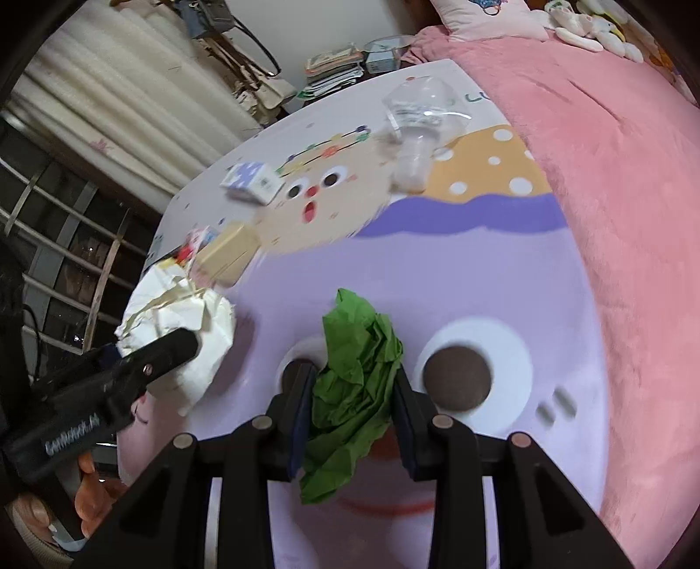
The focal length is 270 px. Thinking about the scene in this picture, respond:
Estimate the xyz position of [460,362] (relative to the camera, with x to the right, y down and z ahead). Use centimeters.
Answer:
(6.0, 3.3, 13.5)

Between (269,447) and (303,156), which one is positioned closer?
(269,447)

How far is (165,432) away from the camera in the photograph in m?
0.24

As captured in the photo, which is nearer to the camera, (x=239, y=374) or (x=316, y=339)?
(x=316, y=339)

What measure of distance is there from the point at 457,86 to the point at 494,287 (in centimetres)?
25.6

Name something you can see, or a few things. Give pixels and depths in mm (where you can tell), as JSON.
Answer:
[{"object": "clear bottle", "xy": [416, 127]}, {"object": "green wad", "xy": [355, 394], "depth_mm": 96}]

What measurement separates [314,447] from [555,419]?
0.12 metres

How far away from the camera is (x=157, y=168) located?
482 millimetres

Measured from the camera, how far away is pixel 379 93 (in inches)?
10.75

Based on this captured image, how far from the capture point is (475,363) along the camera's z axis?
131 millimetres

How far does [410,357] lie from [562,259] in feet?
0.37

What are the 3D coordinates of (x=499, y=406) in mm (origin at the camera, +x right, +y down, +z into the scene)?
(78, 55, 116)

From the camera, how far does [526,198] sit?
14.4 cm

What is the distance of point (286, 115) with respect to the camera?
0.95 m

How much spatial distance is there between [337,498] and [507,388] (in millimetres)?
120

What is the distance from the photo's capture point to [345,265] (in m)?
0.19

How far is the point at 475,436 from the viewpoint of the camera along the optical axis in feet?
0.23

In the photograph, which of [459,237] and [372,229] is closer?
[459,237]
